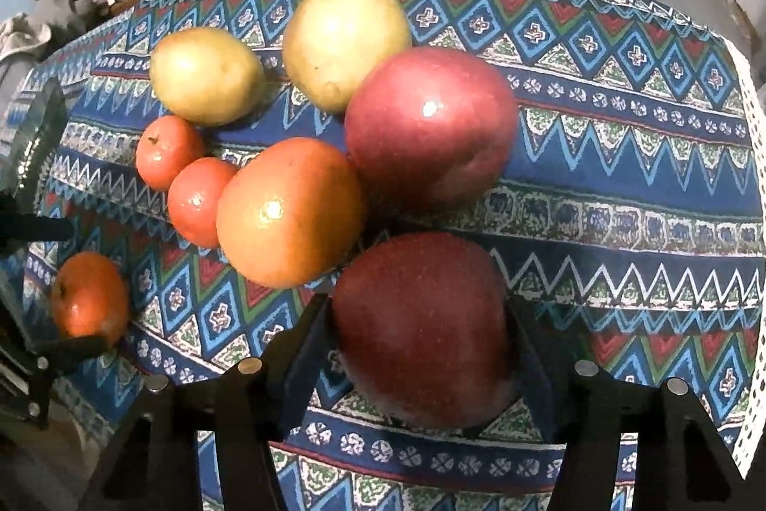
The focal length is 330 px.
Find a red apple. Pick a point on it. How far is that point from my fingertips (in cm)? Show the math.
Where the fingertips would meet: at (420, 310), depth ≈ 12.9 cm
Red apple: at (433, 118), depth ≈ 10.6 cm
Ahead = object depth − fingertip depth = 10.6 − 12.9 = -2.3 cm
Right of the fingertips ≈ 0.4 cm
Down from the fingertips ≈ -6.9 cm
Distance = √(ahead² + right² + down²) = √((-2.3)² + 0.4² + (-6.9)²) = 7.3 cm
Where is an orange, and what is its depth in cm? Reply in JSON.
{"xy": [292, 211], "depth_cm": 10.9}
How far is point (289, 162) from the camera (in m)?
0.113
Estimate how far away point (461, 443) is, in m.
0.128
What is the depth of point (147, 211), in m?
0.173
